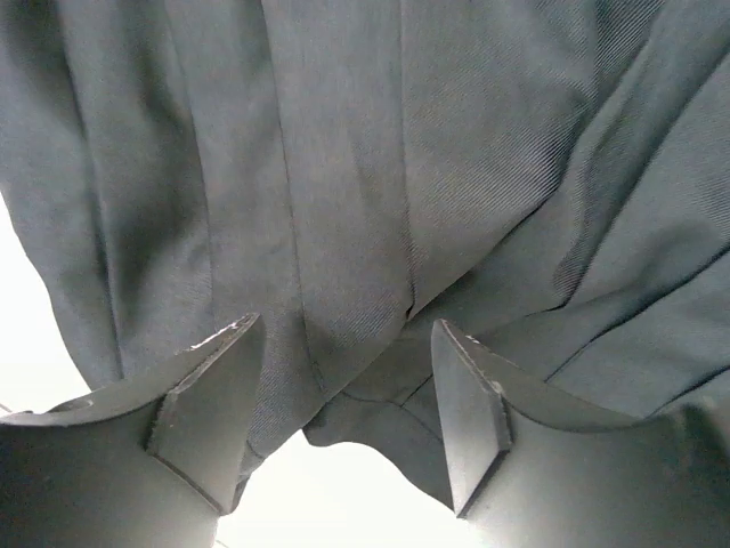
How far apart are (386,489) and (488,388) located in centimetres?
19.7

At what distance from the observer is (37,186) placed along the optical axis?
0.245m

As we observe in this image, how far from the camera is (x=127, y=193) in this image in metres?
0.228

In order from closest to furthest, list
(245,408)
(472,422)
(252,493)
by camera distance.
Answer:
1. (472,422)
2. (245,408)
3. (252,493)

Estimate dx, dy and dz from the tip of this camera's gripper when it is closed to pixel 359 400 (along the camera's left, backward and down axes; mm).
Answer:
(-3, -84, 46)

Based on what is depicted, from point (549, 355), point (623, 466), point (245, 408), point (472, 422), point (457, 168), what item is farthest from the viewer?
point (549, 355)

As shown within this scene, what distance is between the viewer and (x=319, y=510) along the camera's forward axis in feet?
0.916

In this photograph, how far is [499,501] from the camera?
83mm

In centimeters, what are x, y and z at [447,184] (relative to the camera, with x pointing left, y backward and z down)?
(-3.2, -17.2, -3.7)

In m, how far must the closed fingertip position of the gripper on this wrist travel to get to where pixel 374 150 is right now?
0.077

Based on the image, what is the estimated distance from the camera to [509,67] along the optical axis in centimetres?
16.3

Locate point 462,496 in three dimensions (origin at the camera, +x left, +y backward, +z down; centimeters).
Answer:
(-2.4, -11.2, 5.4)

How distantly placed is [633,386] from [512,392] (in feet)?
0.460

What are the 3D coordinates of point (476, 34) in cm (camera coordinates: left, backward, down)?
(-4.0, -16.1, -8.9)

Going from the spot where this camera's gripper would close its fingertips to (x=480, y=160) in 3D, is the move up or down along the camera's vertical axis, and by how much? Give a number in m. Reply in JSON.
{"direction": "up", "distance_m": 0.062}

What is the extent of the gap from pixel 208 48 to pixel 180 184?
68mm

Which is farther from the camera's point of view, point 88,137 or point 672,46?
point 88,137

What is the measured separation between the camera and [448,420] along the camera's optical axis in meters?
0.130

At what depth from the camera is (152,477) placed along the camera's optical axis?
0.077m

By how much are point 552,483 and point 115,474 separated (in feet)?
0.206

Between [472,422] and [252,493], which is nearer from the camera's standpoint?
[472,422]

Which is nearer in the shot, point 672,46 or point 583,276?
point 672,46

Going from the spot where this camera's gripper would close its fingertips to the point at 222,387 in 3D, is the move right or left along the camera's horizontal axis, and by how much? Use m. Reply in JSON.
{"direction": "left", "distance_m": 0.030}

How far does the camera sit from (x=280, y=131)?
20.2cm

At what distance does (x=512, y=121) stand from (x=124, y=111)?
18.5 cm

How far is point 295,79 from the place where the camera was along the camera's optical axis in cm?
18.6

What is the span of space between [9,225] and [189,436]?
11.10 inches
